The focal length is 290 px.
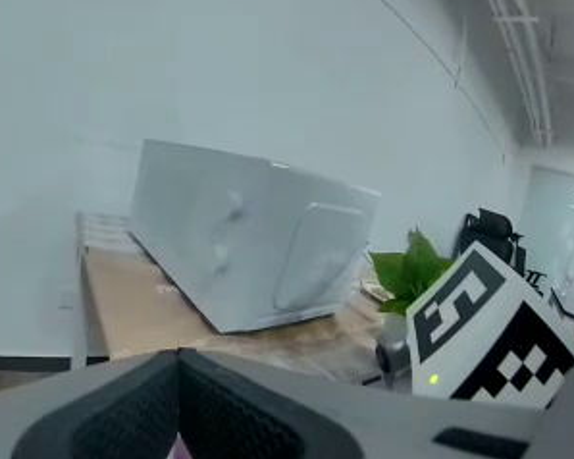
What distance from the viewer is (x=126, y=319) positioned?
0.352m

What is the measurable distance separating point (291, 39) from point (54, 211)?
1.189 m

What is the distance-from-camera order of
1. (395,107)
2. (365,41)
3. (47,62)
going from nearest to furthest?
(47,62) → (365,41) → (395,107)

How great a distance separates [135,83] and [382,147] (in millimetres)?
1468

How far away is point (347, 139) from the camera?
1575mm

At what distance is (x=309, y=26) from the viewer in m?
1.206

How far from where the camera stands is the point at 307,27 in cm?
120.1

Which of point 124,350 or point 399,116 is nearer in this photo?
point 124,350

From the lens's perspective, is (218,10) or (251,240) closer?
(251,240)

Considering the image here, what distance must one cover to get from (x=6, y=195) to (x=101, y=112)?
0.422 metres

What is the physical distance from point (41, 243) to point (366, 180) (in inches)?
66.66

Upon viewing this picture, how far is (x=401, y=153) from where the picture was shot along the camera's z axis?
6.534 ft

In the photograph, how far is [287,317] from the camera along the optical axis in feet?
1.578

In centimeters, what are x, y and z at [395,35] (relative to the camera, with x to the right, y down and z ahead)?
(74.4, -113.6, 166.2)

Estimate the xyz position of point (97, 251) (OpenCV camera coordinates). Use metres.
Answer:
(-0.372, 0.051, 0.495)

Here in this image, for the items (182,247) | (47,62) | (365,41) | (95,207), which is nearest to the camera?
(182,247)

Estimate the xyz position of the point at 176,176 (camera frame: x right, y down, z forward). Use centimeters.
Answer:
(-19.5, -9.7, 49.3)

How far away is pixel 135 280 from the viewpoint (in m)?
0.457

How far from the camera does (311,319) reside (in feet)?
1.842

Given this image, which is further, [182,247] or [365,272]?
[365,272]

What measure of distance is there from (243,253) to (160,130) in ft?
2.456

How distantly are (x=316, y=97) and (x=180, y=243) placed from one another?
113.4 centimetres

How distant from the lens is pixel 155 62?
0.816 meters
